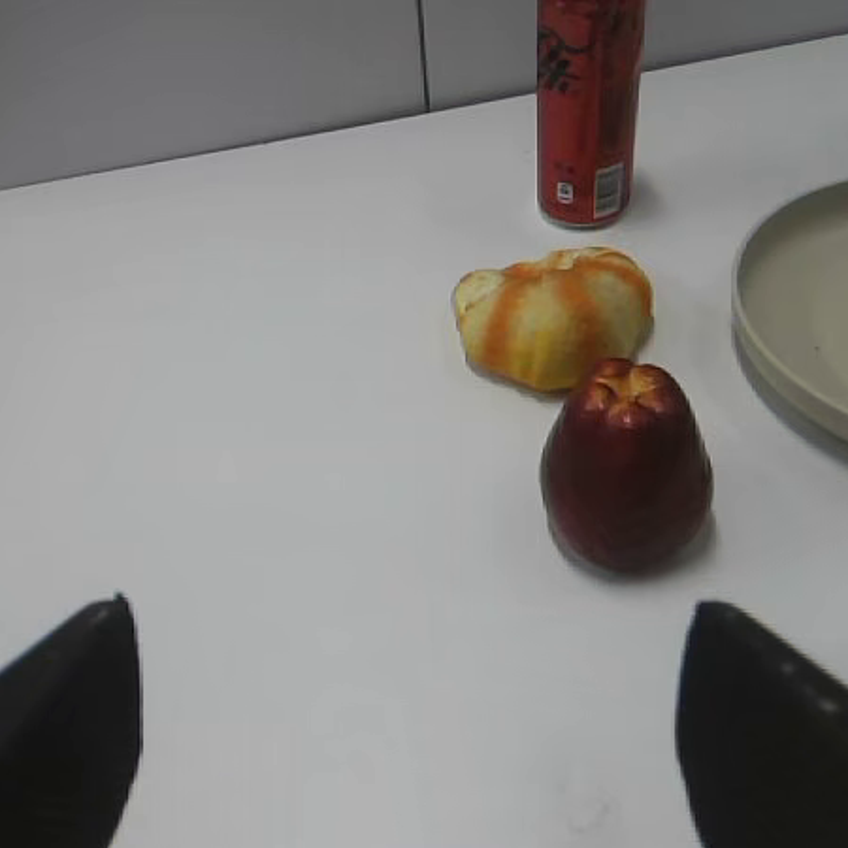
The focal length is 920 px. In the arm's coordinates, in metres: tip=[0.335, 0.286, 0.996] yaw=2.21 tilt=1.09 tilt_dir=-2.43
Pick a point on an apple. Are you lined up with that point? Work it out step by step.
Apple: at (624, 472)
Where the gripper would land if it went straight down: below the image
Gap right in the image ≈ 0.064 m
Gap up in the image ≈ 0.159 m
Image right, in the arm's axes = (cos(yaw), sin(yaw)) = (cos(2.21), sin(2.21)) = (-0.597, 0.803)
Image up, in the arm's axes = (-sin(yaw), cos(yaw)) = (-0.803, -0.597)
Move = gap right · image right + gap up · image up = 0.064 · (-0.597, 0.803) + 0.159 · (-0.803, -0.597) = (-0.166, -0.044) m
Goal = tip + move = (0.335, 0.286) + (-0.166, -0.044) = (0.169, 0.242) m
Distance to move = √((-0.166)² + (-0.044)²) = 0.172 m
Lined up (within 0.02 m)? 0.172 ≥ 0.02, so no
